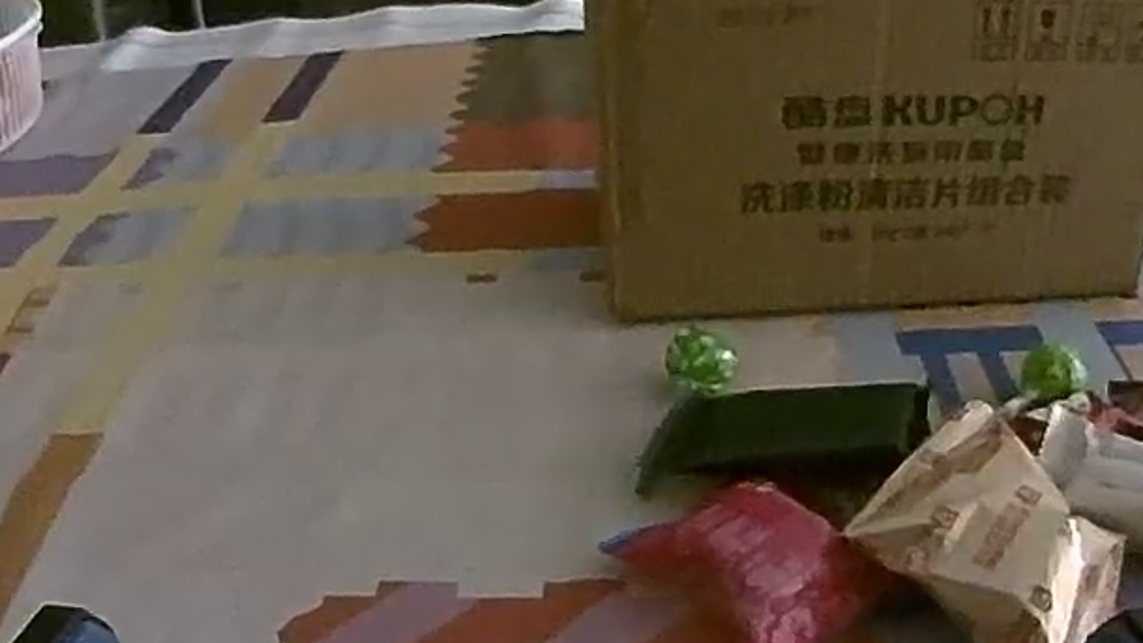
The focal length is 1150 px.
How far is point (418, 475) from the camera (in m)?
0.39
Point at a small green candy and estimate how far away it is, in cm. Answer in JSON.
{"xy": [703, 362], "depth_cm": 40.8}
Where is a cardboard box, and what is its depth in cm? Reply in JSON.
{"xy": [879, 92], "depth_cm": 41.2}
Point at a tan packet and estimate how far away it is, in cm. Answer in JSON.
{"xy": [973, 516], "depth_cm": 29.7}
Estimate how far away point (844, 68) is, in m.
0.41
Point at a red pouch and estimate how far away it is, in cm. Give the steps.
Position in the image: (765, 557)
Edges: (714, 608), (796, 501)
Size in pixels = √((796 − 714)² + (608 − 501)²) = 135 px
Physical size ≈ 3.8 cm
Depth = focal length × physical size / size in pixels = 1150 × 3.8 / 135 = 32.4 cm
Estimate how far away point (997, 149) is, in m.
0.42
